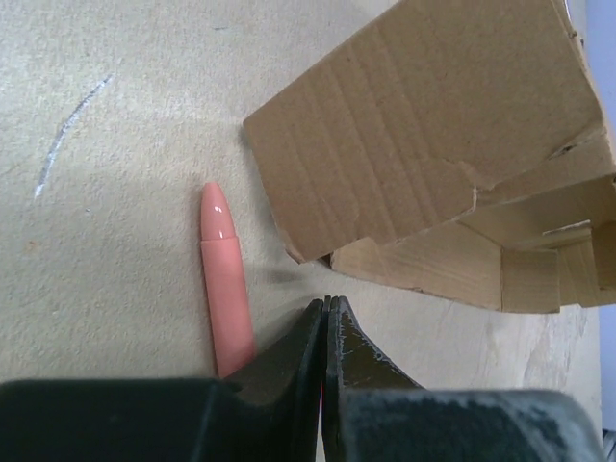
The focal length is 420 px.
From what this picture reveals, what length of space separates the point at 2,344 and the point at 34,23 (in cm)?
7.2

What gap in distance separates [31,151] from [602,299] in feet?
1.023

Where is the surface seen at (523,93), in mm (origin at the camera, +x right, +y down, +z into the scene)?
(44, -28, 80)

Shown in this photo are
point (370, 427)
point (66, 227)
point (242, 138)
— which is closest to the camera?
point (370, 427)

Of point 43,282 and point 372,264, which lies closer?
point 43,282

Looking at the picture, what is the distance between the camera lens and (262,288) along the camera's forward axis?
0.464ft

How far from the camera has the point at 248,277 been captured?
138 millimetres

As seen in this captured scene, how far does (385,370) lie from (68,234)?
0.080 m

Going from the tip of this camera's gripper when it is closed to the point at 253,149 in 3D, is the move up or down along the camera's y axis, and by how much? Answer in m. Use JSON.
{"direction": "up", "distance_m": 0.051}

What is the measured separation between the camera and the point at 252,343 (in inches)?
5.04

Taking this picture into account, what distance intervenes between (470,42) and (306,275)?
0.320 ft

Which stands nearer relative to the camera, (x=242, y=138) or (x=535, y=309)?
(x=242, y=138)

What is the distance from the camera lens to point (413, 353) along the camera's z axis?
0.670ft

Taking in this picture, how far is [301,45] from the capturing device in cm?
16.0

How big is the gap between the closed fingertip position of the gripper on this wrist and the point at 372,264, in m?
0.039

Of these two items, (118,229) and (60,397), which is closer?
(60,397)

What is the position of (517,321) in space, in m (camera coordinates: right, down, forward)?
(0.164, 0.071, 0.309)

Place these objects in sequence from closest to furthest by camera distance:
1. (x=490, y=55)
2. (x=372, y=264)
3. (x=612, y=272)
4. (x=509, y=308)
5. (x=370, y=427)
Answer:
1. (x=370, y=427)
2. (x=490, y=55)
3. (x=372, y=264)
4. (x=612, y=272)
5. (x=509, y=308)

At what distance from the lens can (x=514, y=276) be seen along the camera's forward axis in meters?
0.281

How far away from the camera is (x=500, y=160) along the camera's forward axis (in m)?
0.085

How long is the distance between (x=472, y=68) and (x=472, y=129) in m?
0.013

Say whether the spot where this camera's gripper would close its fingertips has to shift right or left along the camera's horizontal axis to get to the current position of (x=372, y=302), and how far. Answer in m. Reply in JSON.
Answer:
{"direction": "right", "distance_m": 0.020}

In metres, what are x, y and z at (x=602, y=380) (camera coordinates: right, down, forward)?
(0.432, 0.220, 0.563)

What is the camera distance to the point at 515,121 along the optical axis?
82 millimetres

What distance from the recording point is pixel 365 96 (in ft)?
0.337

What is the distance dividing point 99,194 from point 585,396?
1.831 feet

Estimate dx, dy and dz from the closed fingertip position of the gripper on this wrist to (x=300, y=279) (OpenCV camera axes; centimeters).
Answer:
(-1.1, -0.7, 0.6)
